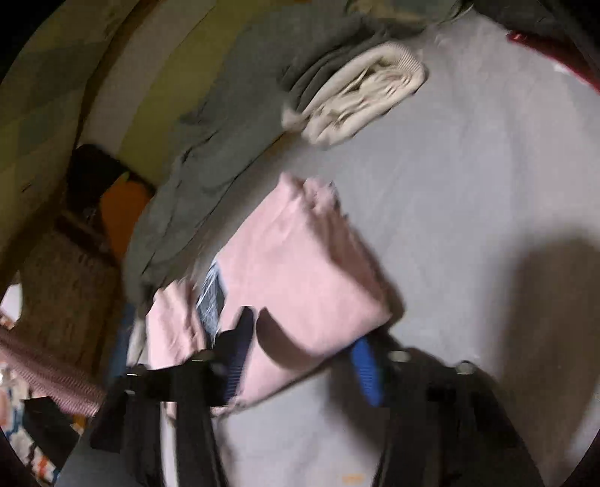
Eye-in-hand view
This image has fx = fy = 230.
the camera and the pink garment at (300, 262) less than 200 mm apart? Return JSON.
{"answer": true}
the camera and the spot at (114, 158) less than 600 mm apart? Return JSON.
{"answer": false}
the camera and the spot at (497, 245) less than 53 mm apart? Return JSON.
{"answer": false}
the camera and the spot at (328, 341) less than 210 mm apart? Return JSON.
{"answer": true}
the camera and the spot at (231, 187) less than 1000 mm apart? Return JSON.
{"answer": true}
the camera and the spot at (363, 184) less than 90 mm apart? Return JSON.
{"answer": false}
